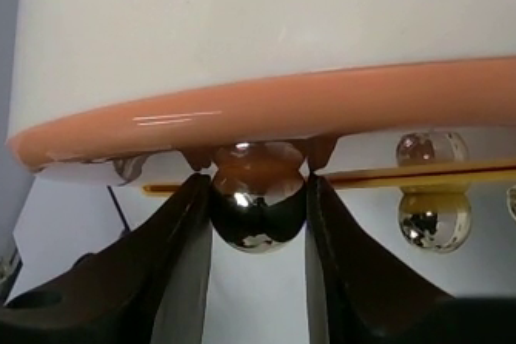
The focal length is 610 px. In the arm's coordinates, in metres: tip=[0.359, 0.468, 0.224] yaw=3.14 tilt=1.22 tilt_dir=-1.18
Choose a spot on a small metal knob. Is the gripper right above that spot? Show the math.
Small metal knob: pixel (259, 184)
Spot straight below the gripper: (261, 190)
Error right in the picture ≈ 0.018 m
Error up in the picture ≈ 0.000 m
Picture right, in the arm's axes = (cos(yaw), sin(yaw)) = (cos(3.14), sin(3.14)) = (-1.000, 0.002)
Picture up, in the arm's axes = (-sin(yaw), cos(yaw)) = (-0.002, -1.000)
Move = error right · picture right + error up · picture up = 0.018 · (-1.000, 0.002) + 0.000 · (-0.002, -1.000) = (-0.018, 0.000) m
New position = tip + move = (0.359, 0.468) + (-0.018, 0.000) = (0.341, 0.468) m
Length of the move = √((-0.018)² + 0.000²) = 0.018 m
Lined up (within 0.02 m)? 0.018 < 0.02, so yes
